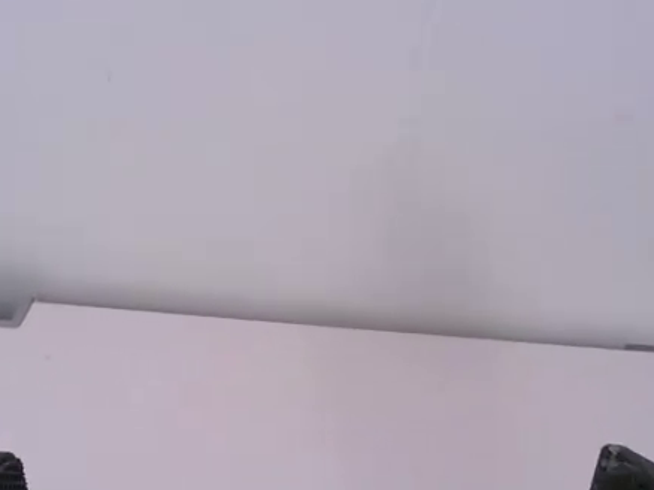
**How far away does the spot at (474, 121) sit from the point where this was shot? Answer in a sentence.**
That's 16.4 inches.

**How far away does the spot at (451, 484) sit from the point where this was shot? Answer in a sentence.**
That's 15.7 inches.

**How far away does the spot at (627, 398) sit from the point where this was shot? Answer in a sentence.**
That's 19.0 inches.

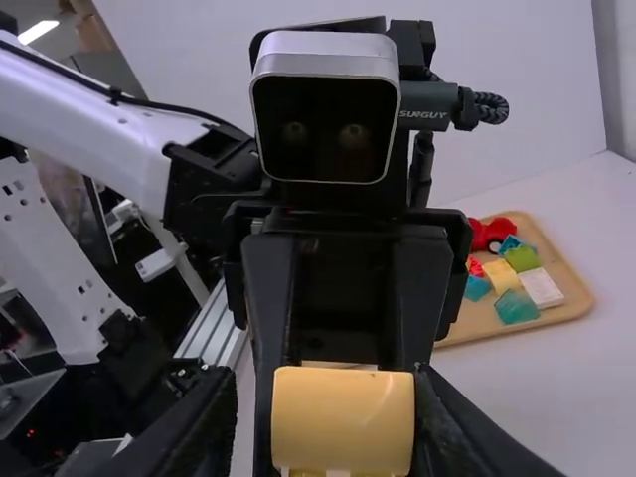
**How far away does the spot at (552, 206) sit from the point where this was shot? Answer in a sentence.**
That's 24.9 inches.

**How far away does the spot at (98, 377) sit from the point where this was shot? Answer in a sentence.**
That's 15.0 inches.

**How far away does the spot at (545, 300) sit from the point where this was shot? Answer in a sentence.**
That's 17.8 inches.

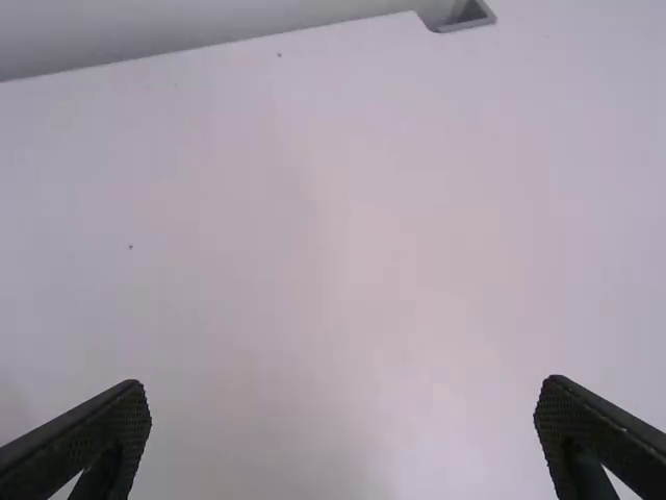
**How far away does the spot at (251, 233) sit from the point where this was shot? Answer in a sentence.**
That's 8.7 inches.

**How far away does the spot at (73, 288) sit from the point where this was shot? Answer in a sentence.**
That's 7.7 inches.

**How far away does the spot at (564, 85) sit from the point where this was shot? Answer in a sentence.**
That's 12.4 inches.

